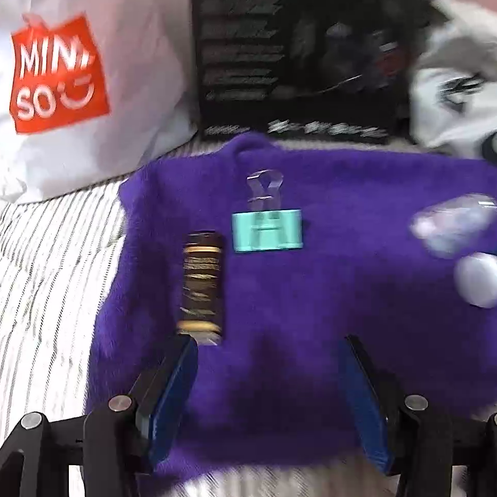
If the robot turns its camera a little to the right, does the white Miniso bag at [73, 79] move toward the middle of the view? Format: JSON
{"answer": "no"}
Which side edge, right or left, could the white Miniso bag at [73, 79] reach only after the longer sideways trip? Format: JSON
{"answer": "right"}
